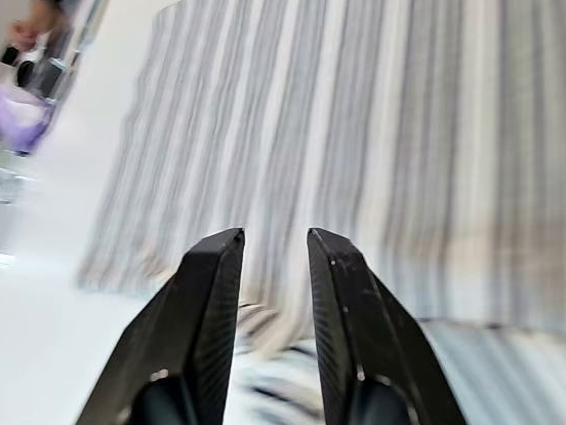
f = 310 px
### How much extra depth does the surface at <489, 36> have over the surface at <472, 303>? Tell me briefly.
Just about 2.4 cm.

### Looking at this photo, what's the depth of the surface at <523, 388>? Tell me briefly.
Approximately 9.3 cm.

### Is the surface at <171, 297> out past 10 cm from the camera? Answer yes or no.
No

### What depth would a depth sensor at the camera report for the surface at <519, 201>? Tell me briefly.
Looks like 10.9 cm.

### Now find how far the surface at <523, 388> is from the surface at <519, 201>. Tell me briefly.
It comes to 6.1 cm.

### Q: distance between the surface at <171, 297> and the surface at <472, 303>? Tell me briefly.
Around 10.1 cm.

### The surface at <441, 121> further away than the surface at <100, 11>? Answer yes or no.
No

